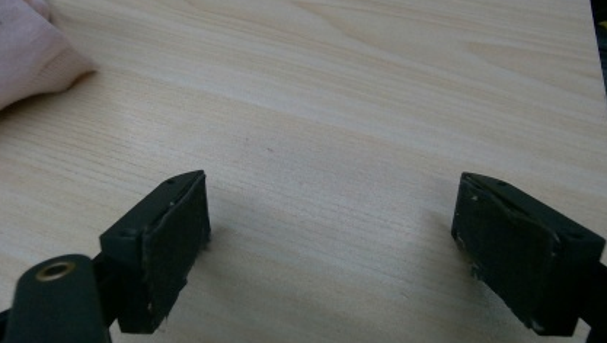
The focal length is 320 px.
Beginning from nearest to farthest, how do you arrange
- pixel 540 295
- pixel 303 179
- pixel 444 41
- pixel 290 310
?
pixel 540 295 < pixel 290 310 < pixel 303 179 < pixel 444 41

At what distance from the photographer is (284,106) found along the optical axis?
134 millimetres

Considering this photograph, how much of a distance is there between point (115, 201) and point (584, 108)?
19.3 cm

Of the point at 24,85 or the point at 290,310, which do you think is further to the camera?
the point at 24,85

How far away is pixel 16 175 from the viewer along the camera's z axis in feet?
0.387

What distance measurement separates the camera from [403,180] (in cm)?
11.8

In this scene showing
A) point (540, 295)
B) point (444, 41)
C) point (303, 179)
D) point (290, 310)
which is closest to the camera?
point (540, 295)

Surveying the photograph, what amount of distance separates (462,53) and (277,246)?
12.6 cm

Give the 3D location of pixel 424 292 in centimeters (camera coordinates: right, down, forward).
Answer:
(3.8, 3.8, 9.9)

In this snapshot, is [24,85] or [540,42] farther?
[540,42]

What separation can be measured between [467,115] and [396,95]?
31mm

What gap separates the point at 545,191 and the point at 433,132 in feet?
0.148

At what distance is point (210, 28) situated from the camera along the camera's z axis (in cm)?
15.6

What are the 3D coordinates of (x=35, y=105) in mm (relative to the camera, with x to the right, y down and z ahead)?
(-114, -28, 133)

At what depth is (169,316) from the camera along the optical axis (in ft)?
0.314

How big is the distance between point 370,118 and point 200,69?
8.0 centimetres

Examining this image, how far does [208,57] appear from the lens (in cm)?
14.7

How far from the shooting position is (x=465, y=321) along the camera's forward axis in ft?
0.313

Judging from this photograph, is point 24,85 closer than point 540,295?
No

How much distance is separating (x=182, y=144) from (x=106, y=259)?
0.229 feet

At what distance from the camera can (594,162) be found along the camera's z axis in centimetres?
12.2

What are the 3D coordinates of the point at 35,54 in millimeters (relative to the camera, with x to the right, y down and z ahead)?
(-100, -44, 117)

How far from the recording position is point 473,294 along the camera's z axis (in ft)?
0.326
